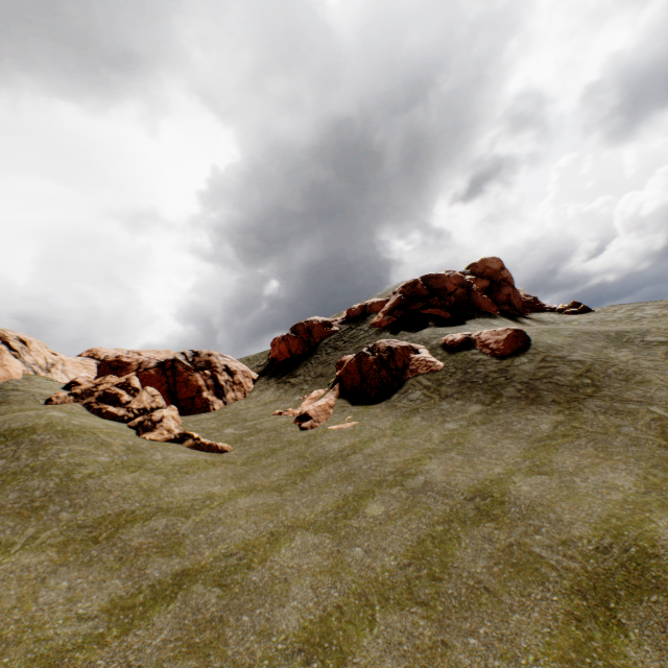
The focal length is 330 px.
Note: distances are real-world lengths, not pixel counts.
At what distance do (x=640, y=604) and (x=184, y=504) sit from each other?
11.6 m

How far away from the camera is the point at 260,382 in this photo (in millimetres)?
31297

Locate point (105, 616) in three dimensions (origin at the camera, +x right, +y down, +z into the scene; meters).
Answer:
(-4.85, 6.01, 7.11)

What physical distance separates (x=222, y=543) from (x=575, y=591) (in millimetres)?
8243

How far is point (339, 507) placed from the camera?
1055 centimetres

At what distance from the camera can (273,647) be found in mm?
6273

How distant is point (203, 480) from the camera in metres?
12.8

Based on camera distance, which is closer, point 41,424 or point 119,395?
point 41,424

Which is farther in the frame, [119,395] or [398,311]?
[398,311]

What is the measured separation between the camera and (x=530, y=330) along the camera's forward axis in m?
22.6

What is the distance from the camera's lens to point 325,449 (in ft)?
50.0

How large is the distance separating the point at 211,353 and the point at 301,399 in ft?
35.0

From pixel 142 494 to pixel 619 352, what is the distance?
2264 centimetres

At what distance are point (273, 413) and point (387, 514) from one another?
13.8 m

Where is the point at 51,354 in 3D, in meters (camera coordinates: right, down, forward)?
(-41.16, 2.97, 48.69)

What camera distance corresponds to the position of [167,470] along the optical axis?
44.1 feet

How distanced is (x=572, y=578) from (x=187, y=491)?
1132 centimetres

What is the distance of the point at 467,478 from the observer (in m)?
10.8

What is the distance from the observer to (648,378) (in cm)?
1461

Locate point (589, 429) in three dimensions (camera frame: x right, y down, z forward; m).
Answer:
(9.51, 3.56, 12.45)

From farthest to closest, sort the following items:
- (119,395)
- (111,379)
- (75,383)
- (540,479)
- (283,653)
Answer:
(75,383) > (111,379) > (119,395) > (540,479) > (283,653)

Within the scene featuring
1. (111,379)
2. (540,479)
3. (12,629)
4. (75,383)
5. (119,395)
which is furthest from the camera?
(75,383)

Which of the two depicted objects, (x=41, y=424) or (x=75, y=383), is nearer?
(x=41, y=424)
